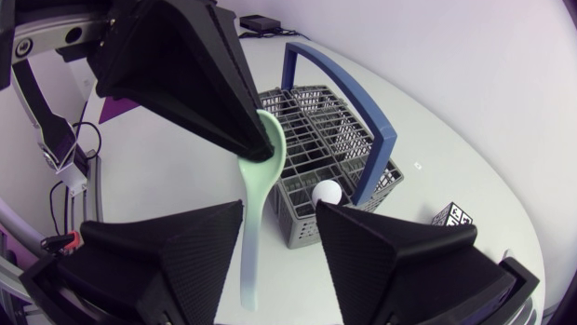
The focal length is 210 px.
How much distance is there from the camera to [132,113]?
473 mm

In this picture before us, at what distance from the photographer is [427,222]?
319mm

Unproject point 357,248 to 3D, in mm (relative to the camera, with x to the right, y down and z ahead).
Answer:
(25, 32, 70)

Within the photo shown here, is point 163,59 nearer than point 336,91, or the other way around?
point 163,59

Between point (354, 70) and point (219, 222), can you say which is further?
point (354, 70)

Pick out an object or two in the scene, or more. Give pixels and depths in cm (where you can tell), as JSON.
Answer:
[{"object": "white round-headed utensil", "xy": [325, 191], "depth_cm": 18.6}, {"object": "pale green spoon", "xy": [256, 195], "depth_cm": 10.1}, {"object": "grey wire basket", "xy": [317, 142]}]

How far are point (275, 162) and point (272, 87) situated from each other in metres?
0.504

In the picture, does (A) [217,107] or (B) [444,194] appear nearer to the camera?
(A) [217,107]

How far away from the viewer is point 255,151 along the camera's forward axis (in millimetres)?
96

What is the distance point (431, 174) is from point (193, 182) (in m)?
0.488

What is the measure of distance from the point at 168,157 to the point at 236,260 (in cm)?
25.0

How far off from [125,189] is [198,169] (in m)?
0.166

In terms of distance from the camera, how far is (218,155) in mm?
393

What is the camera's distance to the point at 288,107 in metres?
0.305

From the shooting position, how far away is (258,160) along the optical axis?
0.101 metres

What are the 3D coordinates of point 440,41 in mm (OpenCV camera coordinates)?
(443, -337, 414)

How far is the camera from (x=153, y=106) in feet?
0.250

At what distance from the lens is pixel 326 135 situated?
27.2 cm
